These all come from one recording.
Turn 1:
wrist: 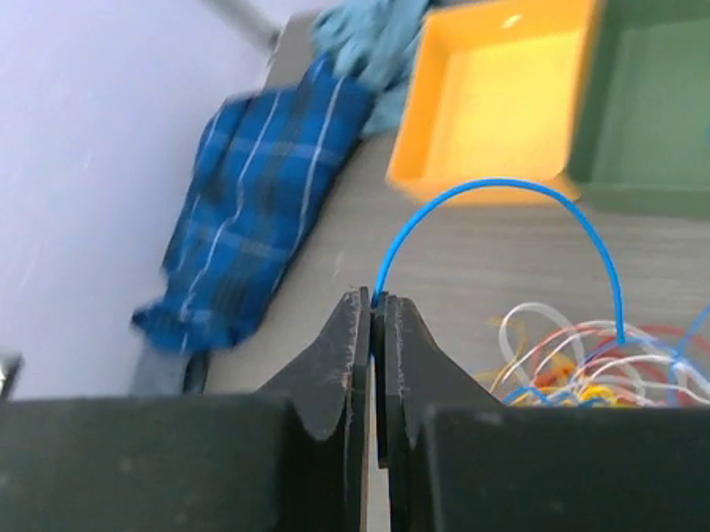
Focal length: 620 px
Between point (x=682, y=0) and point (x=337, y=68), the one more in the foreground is point (x=682, y=0).
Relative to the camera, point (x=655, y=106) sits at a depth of 0.519m.
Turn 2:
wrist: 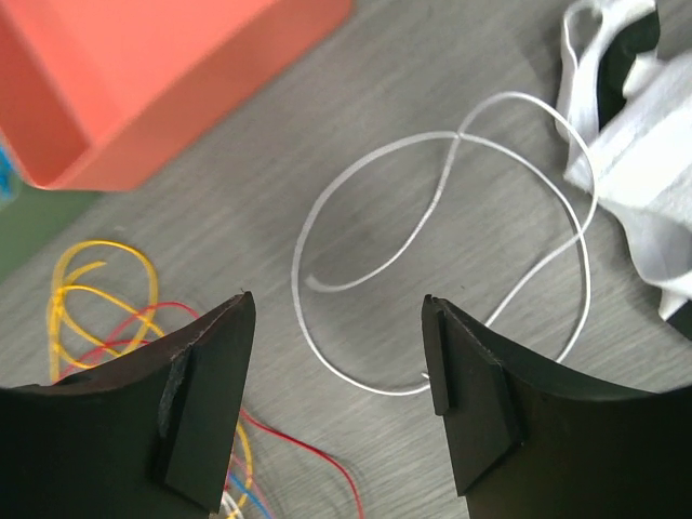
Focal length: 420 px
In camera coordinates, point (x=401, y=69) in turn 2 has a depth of 0.222m.
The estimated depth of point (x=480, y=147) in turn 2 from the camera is 0.220m.
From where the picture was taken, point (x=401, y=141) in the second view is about 0.226m away.
